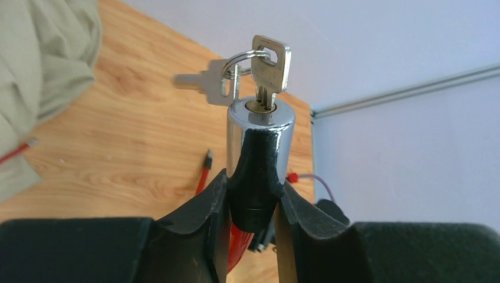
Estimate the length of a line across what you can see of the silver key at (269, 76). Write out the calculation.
Actual size ≈ 2.6 cm
Edges: (267, 110), (272, 40)
Size in the image = √((272 − 267)² + (110 − 40)²) = 70 px
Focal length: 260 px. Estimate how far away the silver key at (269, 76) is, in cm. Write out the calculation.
Depth = focal length × actual size ÷ size in the image = 260 × 2.6 ÷ 70 = 9.7 cm
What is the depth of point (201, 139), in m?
0.567
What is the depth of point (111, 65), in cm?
44.3
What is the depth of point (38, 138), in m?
0.352
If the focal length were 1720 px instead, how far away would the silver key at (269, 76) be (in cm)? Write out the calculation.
Depth = focal length × actual size ÷ size in the image = 1720 × 2.6 ÷ 70 = 63.9 cm
